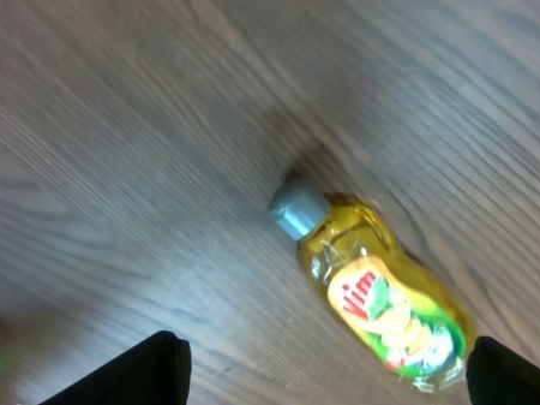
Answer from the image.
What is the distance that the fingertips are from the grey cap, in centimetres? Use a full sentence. The grey cap is located 12.8 cm from the end effector's fingertips.
